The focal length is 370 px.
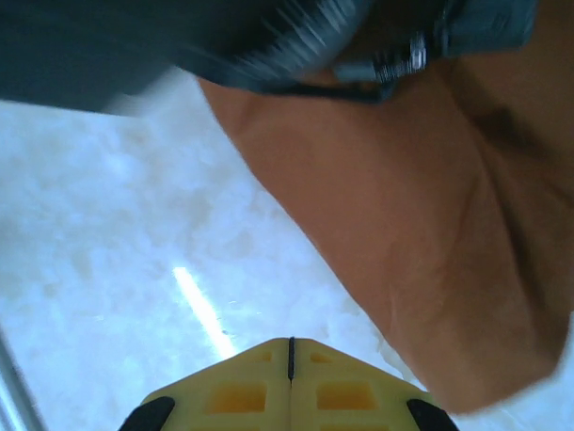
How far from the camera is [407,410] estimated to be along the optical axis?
0.197 feet

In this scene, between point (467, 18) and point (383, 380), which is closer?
point (383, 380)

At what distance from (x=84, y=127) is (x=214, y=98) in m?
0.13

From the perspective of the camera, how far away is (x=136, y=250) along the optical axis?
287 millimetres

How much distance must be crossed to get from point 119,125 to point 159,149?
0.141ft

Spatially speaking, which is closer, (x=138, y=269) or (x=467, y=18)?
(x=467, y=18)

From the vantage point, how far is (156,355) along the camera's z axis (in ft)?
0.91

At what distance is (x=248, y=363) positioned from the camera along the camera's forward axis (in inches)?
2.94

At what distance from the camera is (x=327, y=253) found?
0.785ft

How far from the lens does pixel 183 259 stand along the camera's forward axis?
278mm

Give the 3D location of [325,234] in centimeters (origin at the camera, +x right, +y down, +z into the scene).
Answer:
(2.4, 1.2, 23.6)

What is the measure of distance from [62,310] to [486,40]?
1.106 feet

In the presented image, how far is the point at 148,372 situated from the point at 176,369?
0.079 ft

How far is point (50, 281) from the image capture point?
305 mm

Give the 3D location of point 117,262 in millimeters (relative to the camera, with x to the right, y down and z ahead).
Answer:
(-134, 37, 291)

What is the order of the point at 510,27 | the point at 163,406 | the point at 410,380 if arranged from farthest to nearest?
the point at 410,380
the point at 510,27
the point at 163,406

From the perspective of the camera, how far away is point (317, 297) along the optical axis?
25.3cm

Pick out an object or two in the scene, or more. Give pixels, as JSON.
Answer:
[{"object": "pants", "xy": [412, 224]}]
